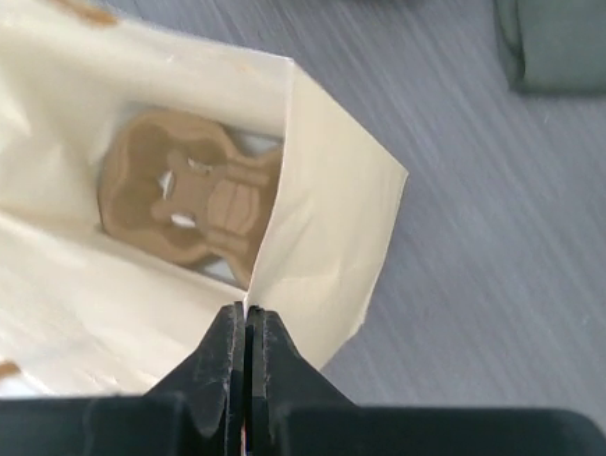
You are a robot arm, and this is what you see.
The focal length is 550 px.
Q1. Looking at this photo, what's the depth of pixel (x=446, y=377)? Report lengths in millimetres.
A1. 432 mm.

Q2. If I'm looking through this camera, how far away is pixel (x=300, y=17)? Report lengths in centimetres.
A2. 50.3 cm.

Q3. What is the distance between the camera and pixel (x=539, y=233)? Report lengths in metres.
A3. 0.466 m.

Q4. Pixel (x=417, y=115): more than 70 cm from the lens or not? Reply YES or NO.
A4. NO.

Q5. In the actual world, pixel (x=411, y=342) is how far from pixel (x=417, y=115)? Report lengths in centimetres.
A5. 19.5 cm.

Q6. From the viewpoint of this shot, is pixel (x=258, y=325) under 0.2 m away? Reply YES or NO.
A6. YES.

